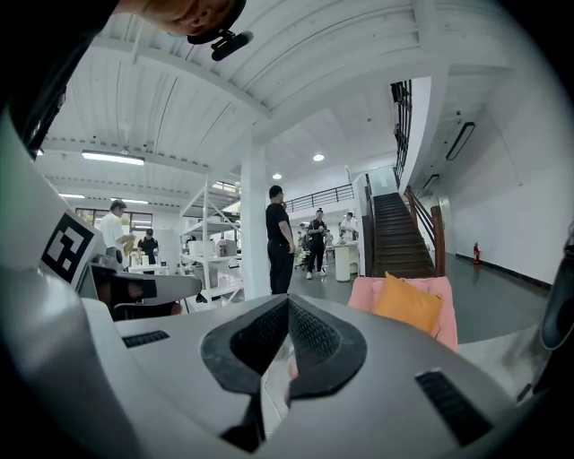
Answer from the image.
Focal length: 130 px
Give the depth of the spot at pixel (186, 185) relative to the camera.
324.6 centimetres
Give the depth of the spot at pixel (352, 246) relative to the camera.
282.1 centimetres
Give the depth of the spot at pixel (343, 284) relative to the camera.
232.5 centimetres
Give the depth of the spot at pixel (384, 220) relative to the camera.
377.1 centimetres
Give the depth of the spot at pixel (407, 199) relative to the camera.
369.3 centimetres
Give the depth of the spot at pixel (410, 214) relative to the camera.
341.7 centimetres
